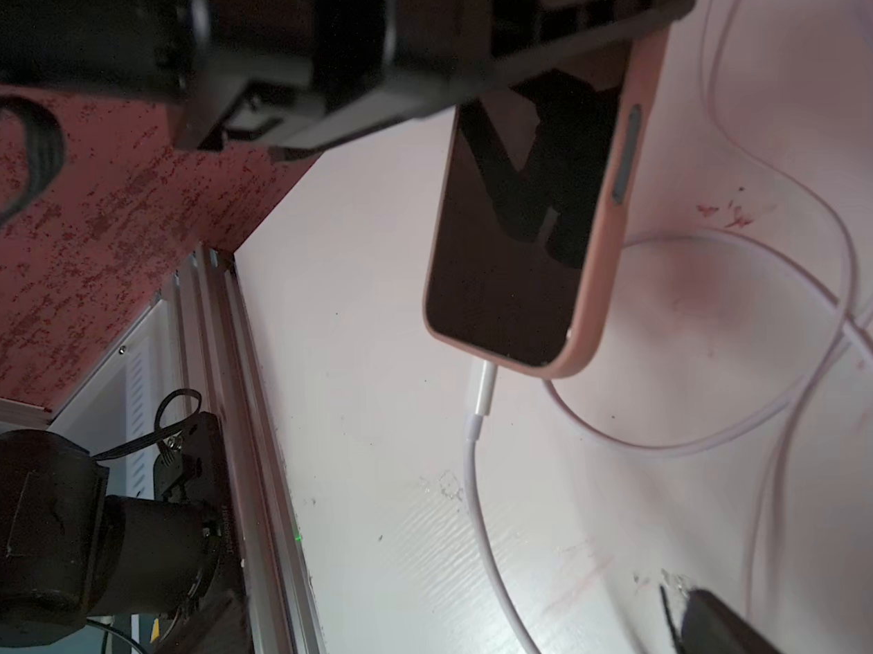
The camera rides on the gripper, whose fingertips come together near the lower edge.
In the end effector's own frame, reaching the phone at [548, 136] takes a move of 2.4 centimetres right, 8.1 centimetres up and 7.2 centimetres forward.
